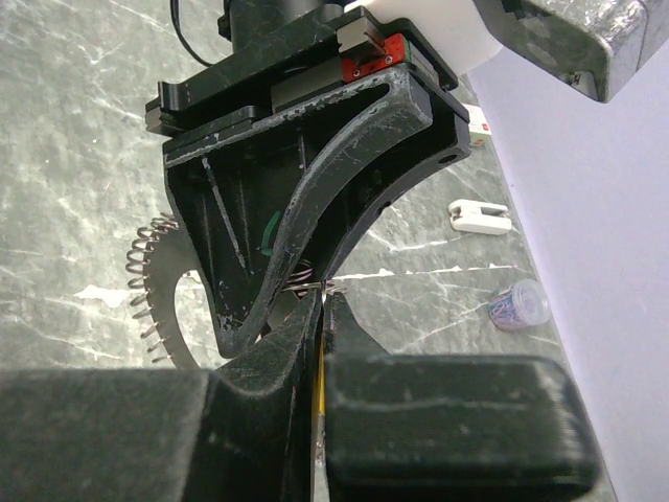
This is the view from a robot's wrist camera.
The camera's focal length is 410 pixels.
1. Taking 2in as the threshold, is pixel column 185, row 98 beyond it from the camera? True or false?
True.
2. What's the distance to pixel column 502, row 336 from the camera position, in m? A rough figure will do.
About 0.55m.
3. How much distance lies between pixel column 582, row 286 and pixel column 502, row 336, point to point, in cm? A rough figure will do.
About 16cm.
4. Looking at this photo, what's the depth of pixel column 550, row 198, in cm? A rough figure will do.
About 65cm.
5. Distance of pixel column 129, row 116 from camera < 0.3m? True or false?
False.
